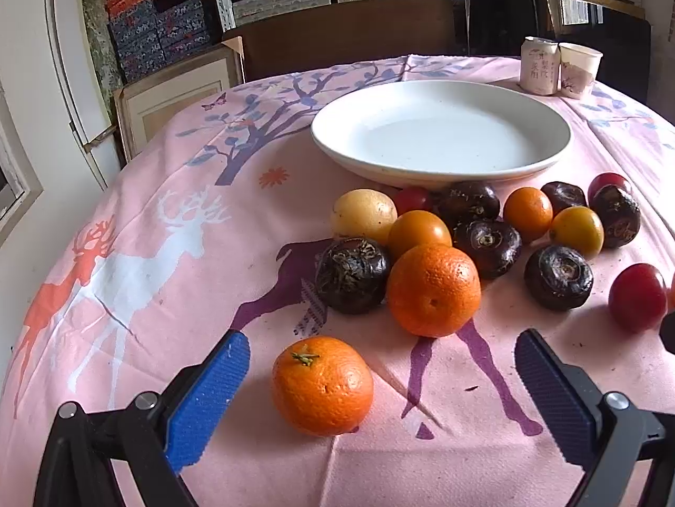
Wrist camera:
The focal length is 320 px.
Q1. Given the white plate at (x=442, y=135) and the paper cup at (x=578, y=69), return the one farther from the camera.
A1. The paper cup.

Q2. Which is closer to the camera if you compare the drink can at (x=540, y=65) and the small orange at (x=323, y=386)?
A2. The small orange.

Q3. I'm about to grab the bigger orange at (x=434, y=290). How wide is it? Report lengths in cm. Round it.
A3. 5cm.

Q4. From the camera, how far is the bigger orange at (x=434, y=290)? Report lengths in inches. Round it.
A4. 6in.

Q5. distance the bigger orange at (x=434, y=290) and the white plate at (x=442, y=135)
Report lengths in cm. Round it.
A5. 23cm.

